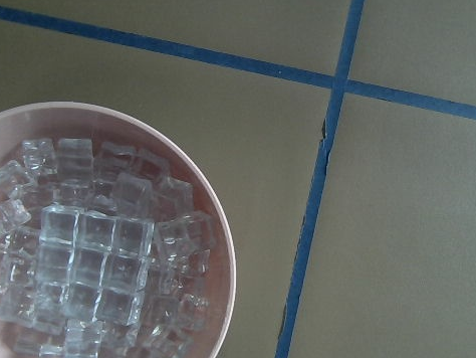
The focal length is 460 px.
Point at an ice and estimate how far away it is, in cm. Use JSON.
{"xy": [11, 176], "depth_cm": 31.4}
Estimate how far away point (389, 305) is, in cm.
37.2
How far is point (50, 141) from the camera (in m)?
0.312
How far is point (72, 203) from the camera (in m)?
0.317
